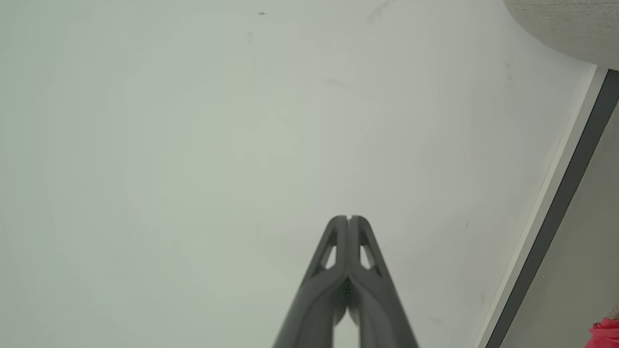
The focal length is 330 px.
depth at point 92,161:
60.2 centimetres.
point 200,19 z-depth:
50.7 centimetres.
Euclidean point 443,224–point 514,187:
15.3 centimetres.
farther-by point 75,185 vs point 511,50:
12.8 centimetres.
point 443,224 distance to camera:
62.4 centimetres.
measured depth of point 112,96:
55.7 centimetres.
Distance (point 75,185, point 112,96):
18.7 centimetres.
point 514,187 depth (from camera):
58.4 centimetres.
